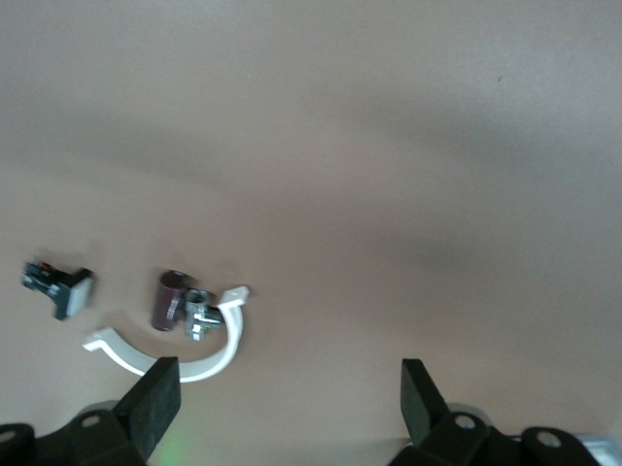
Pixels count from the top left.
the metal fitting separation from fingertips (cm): 26.2
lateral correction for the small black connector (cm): left by 25.2
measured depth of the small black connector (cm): 38.1
